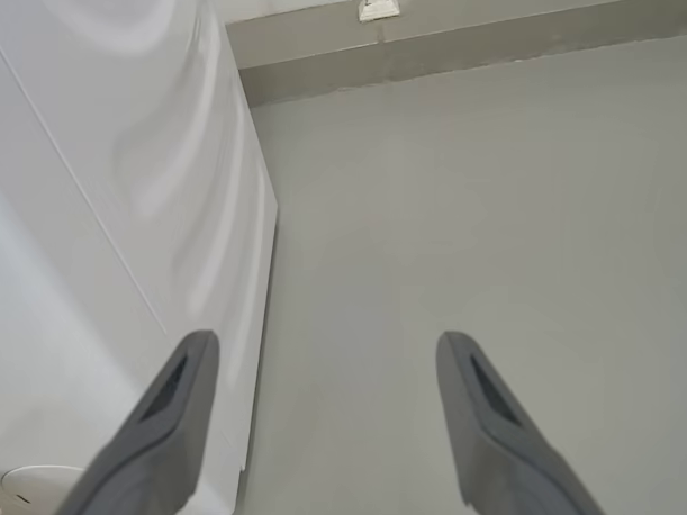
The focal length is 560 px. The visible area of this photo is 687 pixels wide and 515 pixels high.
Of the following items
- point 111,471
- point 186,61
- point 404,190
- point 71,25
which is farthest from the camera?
point 404,190

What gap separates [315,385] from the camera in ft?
1.700

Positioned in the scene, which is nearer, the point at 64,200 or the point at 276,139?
the point at 64,200

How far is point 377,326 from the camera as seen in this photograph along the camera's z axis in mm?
557

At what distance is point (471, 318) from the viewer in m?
0.544

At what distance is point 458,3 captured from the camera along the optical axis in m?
0.952

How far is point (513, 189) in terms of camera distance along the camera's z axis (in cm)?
67.5

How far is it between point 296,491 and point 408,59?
0.707 metres

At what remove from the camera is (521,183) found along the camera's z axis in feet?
2.225

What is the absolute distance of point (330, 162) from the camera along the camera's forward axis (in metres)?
0.790

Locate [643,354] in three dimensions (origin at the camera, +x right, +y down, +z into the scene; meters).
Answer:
(0.252, 0.082, 0.483)

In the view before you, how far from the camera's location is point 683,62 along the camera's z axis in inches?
31.62

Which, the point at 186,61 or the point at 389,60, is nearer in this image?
the point at 186,61

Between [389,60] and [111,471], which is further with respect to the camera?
[389,60]

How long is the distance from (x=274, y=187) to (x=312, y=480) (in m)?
0.434

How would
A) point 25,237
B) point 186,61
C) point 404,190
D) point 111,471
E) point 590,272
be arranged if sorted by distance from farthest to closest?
point 404,190, point 590,272, point 186,61, point 25,237, point 111,471

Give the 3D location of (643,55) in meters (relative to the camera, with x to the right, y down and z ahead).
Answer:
(0.442, -0.299, 0.842)

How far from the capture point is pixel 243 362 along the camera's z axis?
491 millimetres

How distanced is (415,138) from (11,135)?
62.9 centimetres

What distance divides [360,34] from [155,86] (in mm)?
636

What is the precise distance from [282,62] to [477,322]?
1.898ft

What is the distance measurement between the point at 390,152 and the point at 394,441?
1.425ft

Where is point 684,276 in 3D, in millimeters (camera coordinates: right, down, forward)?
(316, 17, 535)
